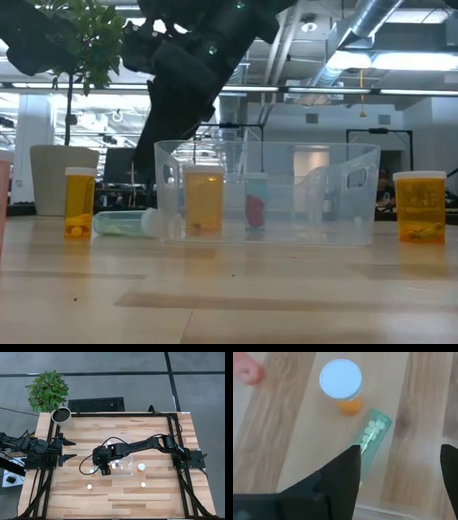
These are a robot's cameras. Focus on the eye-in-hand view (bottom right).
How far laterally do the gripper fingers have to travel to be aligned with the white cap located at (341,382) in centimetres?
3.1 centimetres left
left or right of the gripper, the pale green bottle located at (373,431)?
Left
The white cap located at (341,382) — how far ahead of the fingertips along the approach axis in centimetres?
2.7 centimetres
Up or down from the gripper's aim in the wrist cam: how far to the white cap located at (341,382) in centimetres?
3.2 centimetres up
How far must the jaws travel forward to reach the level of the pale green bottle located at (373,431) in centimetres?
6.7 centimetres
